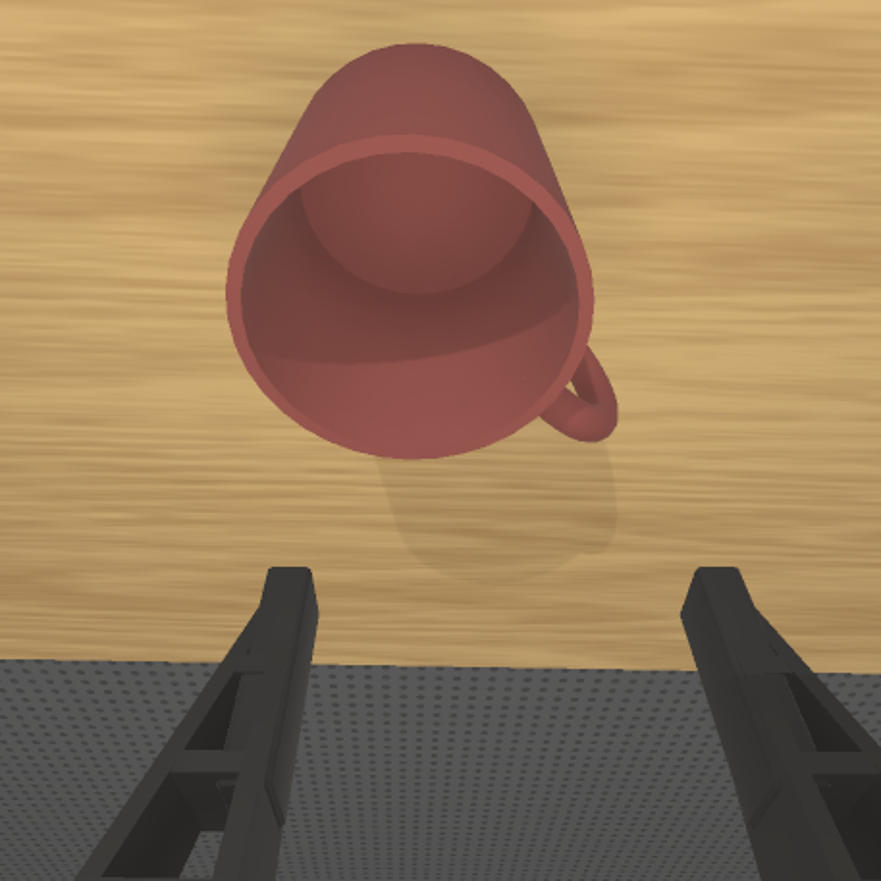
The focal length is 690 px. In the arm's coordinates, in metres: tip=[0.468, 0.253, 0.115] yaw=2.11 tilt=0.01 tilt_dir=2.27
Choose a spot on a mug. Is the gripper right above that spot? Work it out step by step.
Mug: at (417, 266)
Going straight down, the gripper lands at: (469, 258)
Gap right in the picture ≈ -0.017 m
Gap up in the picture ≈ -0.003 m
Picture right, in the arm's axes = (cos(yaw), sin(yaw)) = (cos(2.11), sin(2.11)) = (-0.513, 0.858)
Picture up, in the arm's axes = (-sin(yaw), cos(yaw)) = (-0.858, -0.513)
Move = gap right × picture right + gap up × picture up = -0.017 × (-0.513, 0.858) + (-0.003) × (-0.858, -0.513) = (0.011, -0.013) m
New position = tip + move = (0.468, 0.253) + (0.011, -0.013) = (0.479, 0.240) m
Distance to move = √(0.011² + (-0.013)²) = 0.017 m
Lined up (within 0.02 m)? 0.017 < 0.02, so yes
